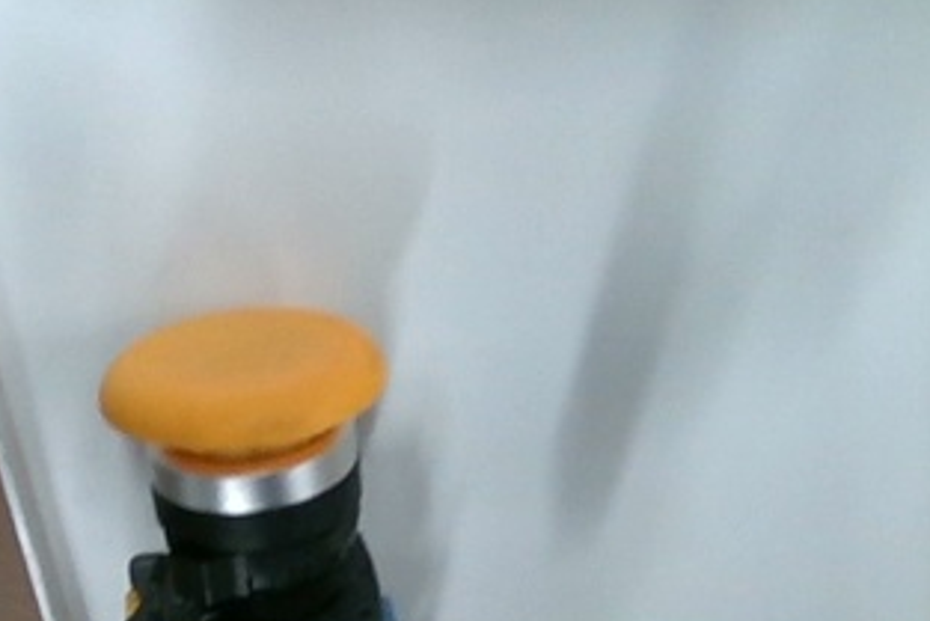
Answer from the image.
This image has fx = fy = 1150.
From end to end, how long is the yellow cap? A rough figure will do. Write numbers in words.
fifty-four millimetres
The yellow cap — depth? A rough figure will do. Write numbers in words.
two hundred thirteen millimetres
